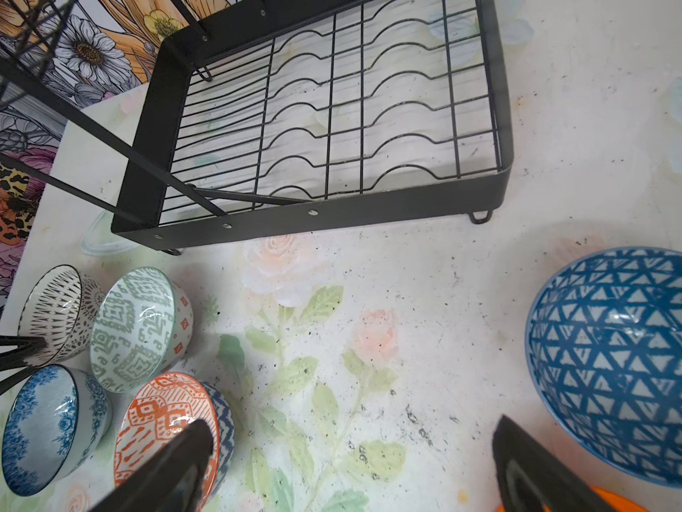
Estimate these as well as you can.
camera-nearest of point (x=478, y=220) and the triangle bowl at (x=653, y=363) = The triangle bowl at (x=653, y=363).
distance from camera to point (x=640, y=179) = 22.2 cm.
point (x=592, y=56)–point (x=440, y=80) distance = 13.3 cm.
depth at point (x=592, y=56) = 26.5 cm.
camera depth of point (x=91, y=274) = 44.4 cm.
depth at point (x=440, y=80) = 30.5 cm.
